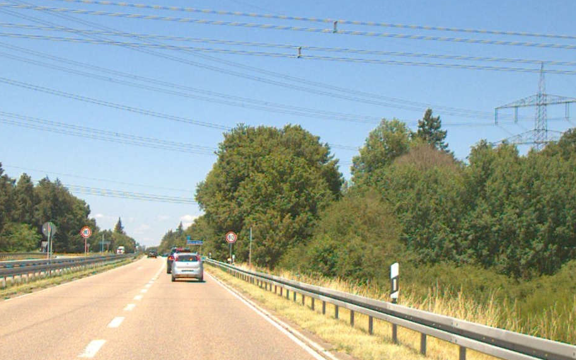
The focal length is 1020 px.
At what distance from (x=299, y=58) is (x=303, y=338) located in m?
30.8

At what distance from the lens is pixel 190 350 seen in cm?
1596

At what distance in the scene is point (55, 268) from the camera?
5178cm

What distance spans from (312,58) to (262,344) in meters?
32.4

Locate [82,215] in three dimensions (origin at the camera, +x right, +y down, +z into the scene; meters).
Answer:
(-14.71, 2.40, 72.02)

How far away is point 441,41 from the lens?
147ft

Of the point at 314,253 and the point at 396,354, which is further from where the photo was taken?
the point at 314,253

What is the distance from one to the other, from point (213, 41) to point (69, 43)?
21.7 ft

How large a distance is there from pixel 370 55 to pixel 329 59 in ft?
7.70

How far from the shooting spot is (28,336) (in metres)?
18.2

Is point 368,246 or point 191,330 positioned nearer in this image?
point 191,330

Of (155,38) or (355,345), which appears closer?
(355,345)

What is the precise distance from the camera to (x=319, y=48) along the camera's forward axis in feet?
160

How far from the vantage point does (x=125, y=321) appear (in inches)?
884

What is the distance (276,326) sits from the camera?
70.9 ft

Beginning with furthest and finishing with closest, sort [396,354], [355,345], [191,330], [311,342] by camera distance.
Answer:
[191,330] > [311,342] > [355,345] > [396,354]

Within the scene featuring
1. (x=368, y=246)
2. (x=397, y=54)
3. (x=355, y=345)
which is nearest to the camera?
(x=355, y=345)

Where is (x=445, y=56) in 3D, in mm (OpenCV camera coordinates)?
(7543, -5651, 50396)

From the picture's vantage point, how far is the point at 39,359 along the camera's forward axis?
14315 mm

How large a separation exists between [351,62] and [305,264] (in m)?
9.62

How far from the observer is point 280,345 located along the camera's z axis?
1712cm

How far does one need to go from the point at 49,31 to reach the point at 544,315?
32790 mm

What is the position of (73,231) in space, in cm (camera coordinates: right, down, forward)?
(-1552, 352, 7260)
